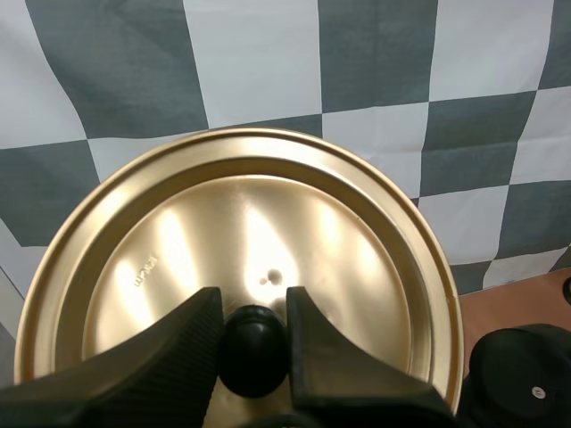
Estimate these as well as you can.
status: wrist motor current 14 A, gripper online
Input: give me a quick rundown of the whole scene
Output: A shiny gold round lid fills much of the view, with its black knob between two dark gripper fingers. Behind it is a grey and white checkered cloth. A black rounded object sits at the lower right by a brownish surface.
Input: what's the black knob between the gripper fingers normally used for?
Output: lifting the lid
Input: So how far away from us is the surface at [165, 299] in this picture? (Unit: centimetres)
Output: Maybe 14.5cm.
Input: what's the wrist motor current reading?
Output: 14 A
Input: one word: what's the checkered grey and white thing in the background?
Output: cloth
